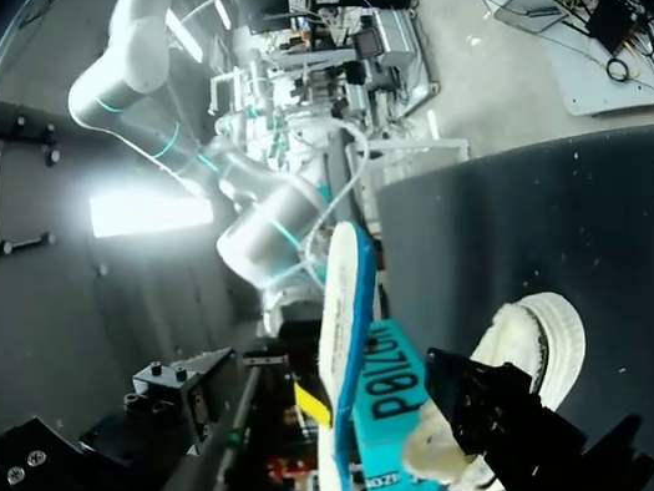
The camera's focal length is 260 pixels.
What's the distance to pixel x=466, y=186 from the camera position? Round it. 0.3 meters
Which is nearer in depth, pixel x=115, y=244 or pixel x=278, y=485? Pixel x=278, y=485
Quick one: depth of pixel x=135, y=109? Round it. 0.3 meters
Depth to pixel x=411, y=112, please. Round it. 1.9 meters
